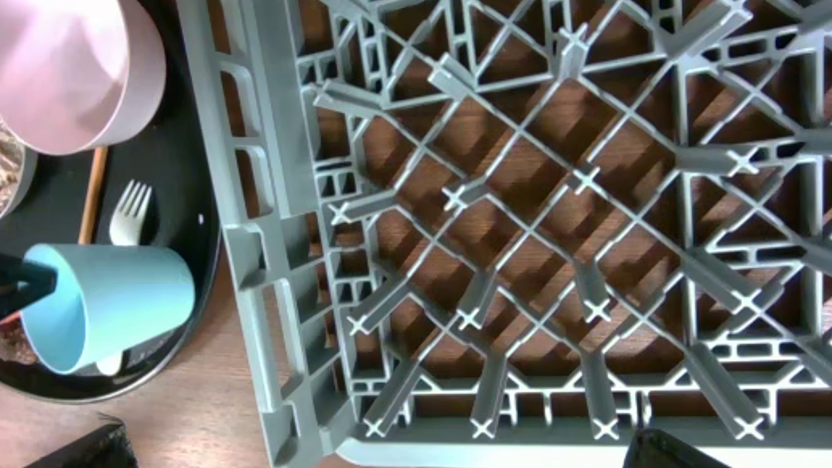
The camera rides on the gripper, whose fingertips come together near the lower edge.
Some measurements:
To point the jaws dead-on at the pale pink bowl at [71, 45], how much should they move horizontally and vertically in the gripper's frame?
a) left 0.217m, up 0.059m
b) left 0.217m, down 0.059m
c) right 0.217m, down 0.059m
d) right 0.217m, up 0.059m
a)
Along the gripper's pointing direction, how far is the fingertip plane from the pale pink bowl?
a) 0.318m
b) 0.523m
a)
